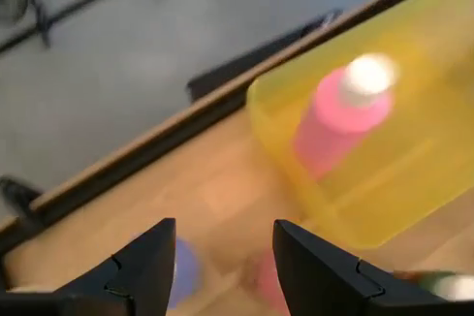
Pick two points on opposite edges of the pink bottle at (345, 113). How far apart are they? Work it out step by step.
Actual span ~ 4.7 cm
Opposite edges: (318, 85), (366, 134)
Span in pixels = sqrt((366 - 318)**2 + (134 - 85)**2) = 69 px
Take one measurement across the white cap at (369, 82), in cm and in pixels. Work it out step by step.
Actual span ~ 2.7 cm
Opposite edges: (352, 61), (379, 94)
Span in pixels = sqrt((379 - 352)**2 + (94 - 61)**2) = 43 px
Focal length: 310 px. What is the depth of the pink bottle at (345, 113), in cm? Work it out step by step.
Distance = focal length * actual span / span in pixels = 310 * 4.7 / 69 = 21.1 cm
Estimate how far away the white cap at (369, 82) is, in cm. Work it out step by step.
Distance = focal length * actual span / span in pixels = 310 * 2.7 / 43 = 19.5 cm
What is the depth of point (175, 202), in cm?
34.5
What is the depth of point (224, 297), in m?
0.313
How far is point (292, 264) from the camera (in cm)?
8.9
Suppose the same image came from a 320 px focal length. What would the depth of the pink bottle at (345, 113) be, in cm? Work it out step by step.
Distance = focal length * actual span / span in pixels = 320 * 4.7 / 69 = 21.8 cm
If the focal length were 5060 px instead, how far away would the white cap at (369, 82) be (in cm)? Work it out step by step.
Distance = focal length * actual span / span in pixels = 5060 * 2.7 / 43 = 317.7 cm
